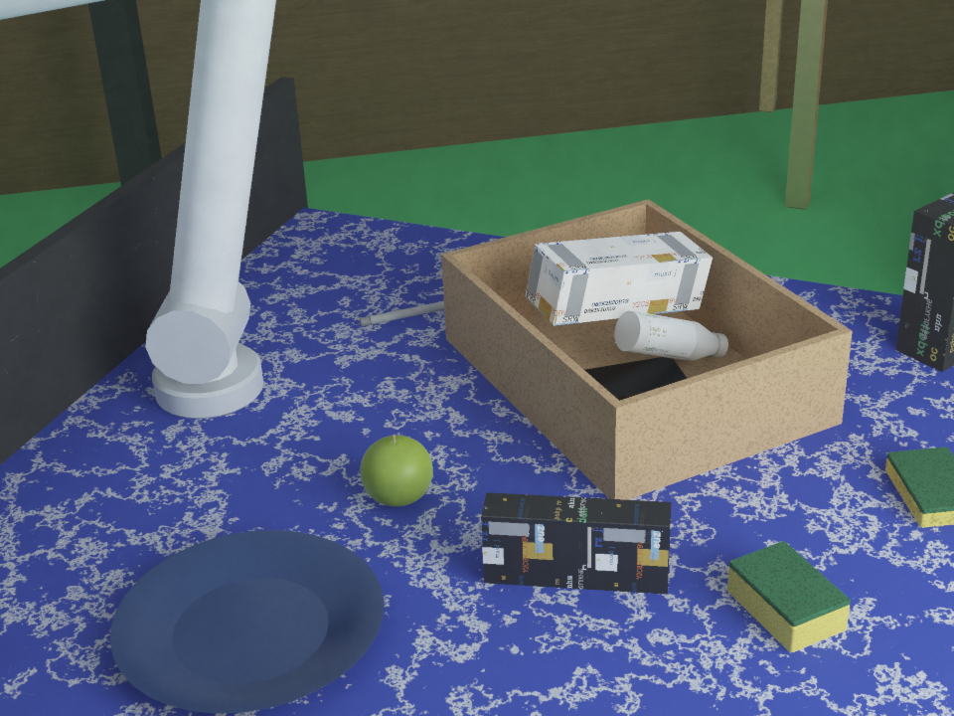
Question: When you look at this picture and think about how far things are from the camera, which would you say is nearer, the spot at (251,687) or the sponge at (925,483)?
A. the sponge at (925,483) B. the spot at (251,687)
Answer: B

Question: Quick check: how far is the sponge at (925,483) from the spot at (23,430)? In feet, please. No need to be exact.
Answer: 3 ft

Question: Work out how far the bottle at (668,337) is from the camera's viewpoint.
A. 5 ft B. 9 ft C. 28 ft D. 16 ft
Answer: A

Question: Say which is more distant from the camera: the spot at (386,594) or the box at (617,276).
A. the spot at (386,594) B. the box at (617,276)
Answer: B

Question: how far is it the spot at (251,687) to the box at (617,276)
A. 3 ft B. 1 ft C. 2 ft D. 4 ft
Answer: C

